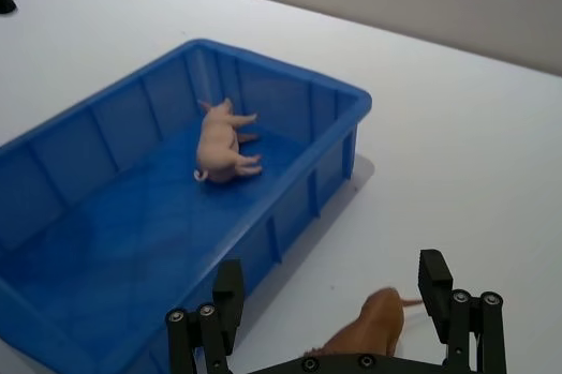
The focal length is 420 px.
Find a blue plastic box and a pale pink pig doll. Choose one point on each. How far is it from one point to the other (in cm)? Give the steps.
Blue plastic box: at (289, 84), depth ≈ 33.6 cm
Pale pink pig doll: at (222, 138), depth ≈ 33.2 cm
Offset across the image ≈ 6.8 cm
Depth offset = 33.6 - 33.2 = 0.4 cm
Total distance = √(offset across the image² + depth offset²) = √(6.8² + 0.4²) = 6.8 cm
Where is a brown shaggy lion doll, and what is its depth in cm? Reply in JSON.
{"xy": [365, 323], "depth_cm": 20.4}
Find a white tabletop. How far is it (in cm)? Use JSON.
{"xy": [514, 169], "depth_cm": 35.3}
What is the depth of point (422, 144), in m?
0.379
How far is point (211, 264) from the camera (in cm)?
20.2
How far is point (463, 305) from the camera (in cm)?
14.1
